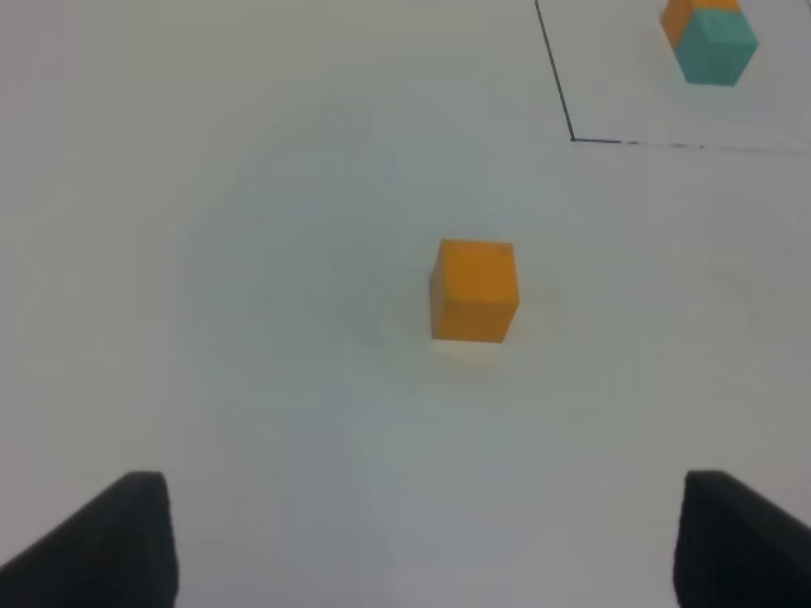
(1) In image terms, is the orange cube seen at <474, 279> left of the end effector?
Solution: No
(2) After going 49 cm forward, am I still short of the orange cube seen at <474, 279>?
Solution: No
